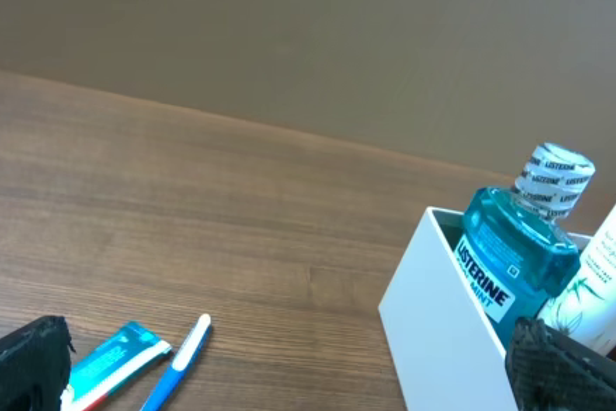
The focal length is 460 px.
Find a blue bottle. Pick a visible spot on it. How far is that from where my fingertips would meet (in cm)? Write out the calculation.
Where the fingertips would meet: pixel (287, 339), depth ≈ 9.5 cm
Blue bottle: pixel (517, 251), depth ≈ 25.4 cm
Ahead = object depth − fingertip depth = 25.4 − 9.5 = 15.9 cm
Right of the fingertips ≈ 12.7 cm
Down from the fingertips ≈ 0.8 cm
Distance = √(ahead² + right² + down²) = √(15.9² + 12.7² + 0.8²) = 20.4 cm
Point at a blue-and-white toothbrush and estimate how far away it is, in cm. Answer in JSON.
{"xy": [192, 345], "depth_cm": 27.9}
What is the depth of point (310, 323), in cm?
33.3
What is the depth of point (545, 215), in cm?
25.6
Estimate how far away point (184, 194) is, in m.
0.433
